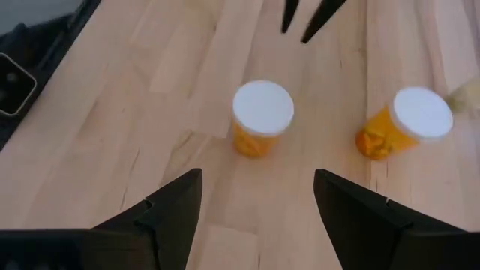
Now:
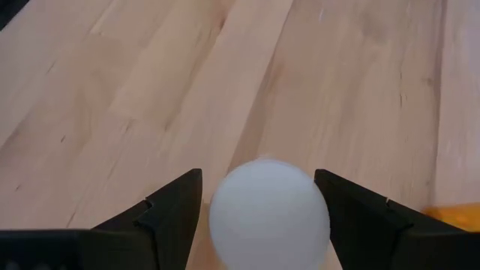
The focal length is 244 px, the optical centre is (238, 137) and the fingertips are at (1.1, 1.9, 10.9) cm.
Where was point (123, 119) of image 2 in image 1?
[159, 94]
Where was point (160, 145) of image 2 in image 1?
[187, 107]
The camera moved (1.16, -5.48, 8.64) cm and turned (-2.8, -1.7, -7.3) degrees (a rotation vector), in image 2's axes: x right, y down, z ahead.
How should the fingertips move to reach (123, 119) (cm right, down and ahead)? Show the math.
Match in image 1: (159, 94)
Lens distortion: small
With the camera's turn undone = (159, 94) rotated by (2.8, 1.7, 7.3) degrees = (173, 73)
Disparity in x = 173 - 123 = 50 px
Pixels from centre = 173 - 238 = -65 px
Depth = (focal length × move right - pixels from centre × move ahead) / disparity = (244 × 1.16 - (-65) × 8.64) / 50 = (283.04 - (-561.6)) / 50 = 844.64 / 50 = 16.9 cm
Right of the camera = (x - centre x) × depth / focal length = (123 - 238) × 16.9 / 244 = -8.0 cm
Down from the camera = (y - centre y) × depth / focal length = (119 - 137) × 16.9 / 244 = -1.2 cm
Offset = (right, down, depth) - fingertips = (-8.0, -1.2, 16.9) - (1.1, 1.9, 10.9) = (-9.1, -3.1, 6.0) cm
Between the fingers? no
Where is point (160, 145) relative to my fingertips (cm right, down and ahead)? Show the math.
Match in image 1: (187, 107)
Lens distortion: small
With the camera's turn undone = (187, 107) rotated by (2.8, 1.7, 7.3) degrees = (199, 89)
Disparity in y = 89 - 145 = -56 px
Pixels from centre = 89 - 137 = -48 px
Depth = (focal length × move down - pixels from centre × move ahead) / disparity = (244 × (-5.48) - (-48) × 8.64) / (-56) = (-1337.12 - (-414.72)) / (-56) = -922.4 / (-56) = 16.5 cm
Right of the camera = (x - centre x) × depth / focal length = (160 - 238) × 16.5 / 244 = -5.3 cm
Down from the camera = (y - centre y) × depth / focal length = (145 - 137) × 16.5 / 244 = 0.5 cm
Offset = (right, down, depth) - fingertips = (-5.3, 0.5, 16.5) - (1.1, 1.9, 10.9) = (-6.4, -1.4, 5.6) cm
Between the fingers? no
